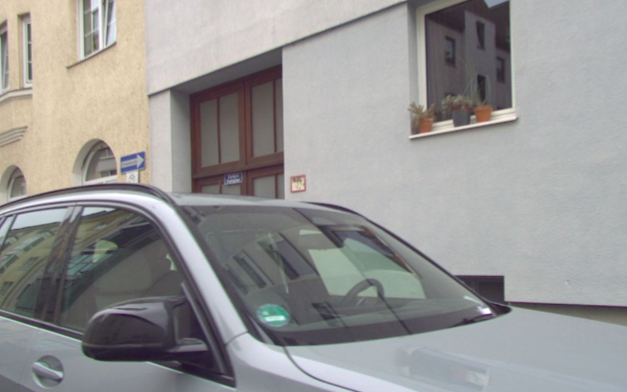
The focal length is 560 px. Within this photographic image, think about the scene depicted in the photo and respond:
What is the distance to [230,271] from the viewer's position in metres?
2.96

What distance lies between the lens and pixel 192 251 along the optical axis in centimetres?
260

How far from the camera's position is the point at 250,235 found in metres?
1.88

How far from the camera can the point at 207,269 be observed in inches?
108

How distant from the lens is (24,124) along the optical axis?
1236cm

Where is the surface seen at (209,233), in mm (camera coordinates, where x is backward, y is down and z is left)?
(-1776, 120, 352)

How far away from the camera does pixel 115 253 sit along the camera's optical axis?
2.50 metres

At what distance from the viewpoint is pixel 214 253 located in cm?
271

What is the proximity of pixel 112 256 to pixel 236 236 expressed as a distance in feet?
3.13

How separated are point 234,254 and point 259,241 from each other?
100cm

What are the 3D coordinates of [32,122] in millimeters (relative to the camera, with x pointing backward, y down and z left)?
(-12274, -1545, 6328)

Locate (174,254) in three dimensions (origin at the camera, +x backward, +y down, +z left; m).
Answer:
(-2.50, 0.26, 0.66)

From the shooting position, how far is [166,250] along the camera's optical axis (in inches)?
94.1

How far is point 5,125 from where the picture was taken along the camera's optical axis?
12.8 meters
